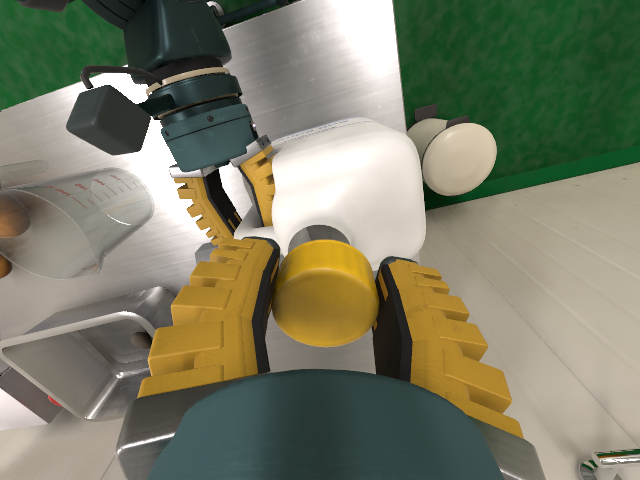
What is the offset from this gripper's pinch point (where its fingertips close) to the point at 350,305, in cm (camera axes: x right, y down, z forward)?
(1.0, 0.5, -0.8)

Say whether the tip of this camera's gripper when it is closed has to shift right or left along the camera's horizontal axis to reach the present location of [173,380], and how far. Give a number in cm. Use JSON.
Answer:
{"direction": "left", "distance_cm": 3.3}

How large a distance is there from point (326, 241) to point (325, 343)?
0.05 m

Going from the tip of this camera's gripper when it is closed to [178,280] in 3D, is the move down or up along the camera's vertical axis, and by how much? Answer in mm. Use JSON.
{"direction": "down", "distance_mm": 57}

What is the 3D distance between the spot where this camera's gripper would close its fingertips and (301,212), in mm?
74

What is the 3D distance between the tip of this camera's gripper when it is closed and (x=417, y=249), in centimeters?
12.7

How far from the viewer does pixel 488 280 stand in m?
0.76

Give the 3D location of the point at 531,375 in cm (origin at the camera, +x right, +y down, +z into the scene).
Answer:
(42.3, 27.1, 51.7)

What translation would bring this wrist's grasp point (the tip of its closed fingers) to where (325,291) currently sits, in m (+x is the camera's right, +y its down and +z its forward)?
(-0.001, -0.001, -0.011)

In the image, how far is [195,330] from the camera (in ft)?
0.21

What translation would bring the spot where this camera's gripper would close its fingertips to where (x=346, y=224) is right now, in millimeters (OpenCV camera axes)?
(15, -33, 60)

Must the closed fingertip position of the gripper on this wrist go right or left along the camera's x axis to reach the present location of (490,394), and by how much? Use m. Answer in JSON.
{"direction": "right", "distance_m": 0.039}

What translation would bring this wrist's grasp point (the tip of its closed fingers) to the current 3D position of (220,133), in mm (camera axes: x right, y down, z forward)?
(-74, -98, 68)

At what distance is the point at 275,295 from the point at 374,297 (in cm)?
4.1

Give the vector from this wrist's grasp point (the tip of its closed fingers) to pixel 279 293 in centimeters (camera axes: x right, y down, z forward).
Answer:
(-1.9, 0.0, -1.0)

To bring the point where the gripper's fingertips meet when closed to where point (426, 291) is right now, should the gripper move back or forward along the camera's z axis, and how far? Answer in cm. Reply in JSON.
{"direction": "back", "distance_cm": 2.0}

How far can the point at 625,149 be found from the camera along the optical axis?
120.3 cm

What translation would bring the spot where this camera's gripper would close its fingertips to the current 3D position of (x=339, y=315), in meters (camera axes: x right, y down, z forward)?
(0.006, 0.010, -0.005)

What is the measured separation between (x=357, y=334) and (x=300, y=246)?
47 millimetres

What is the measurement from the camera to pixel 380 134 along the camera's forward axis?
181 millimetres
